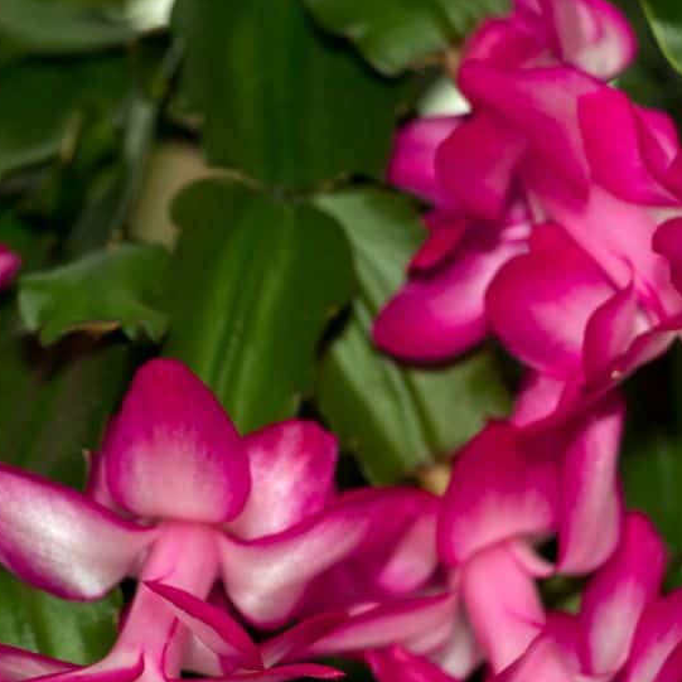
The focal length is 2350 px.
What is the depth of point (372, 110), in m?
0.321
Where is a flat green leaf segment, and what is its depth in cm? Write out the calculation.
Pixel: (382, 385)
Edge pixels: (358, 188), (419, 469)
Size in pixels = sqrt((419 - 358)**2 + (469 - 188)**2) = 288 px
Physical size ~ 3.9 cm
Distance = focal length * physical size / size in pixels = 2350 * 3.9 / 288 = 31.8 cm
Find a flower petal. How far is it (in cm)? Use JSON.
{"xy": [38, 527], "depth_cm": 28.0}
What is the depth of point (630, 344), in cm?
28.0
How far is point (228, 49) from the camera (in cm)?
32.7
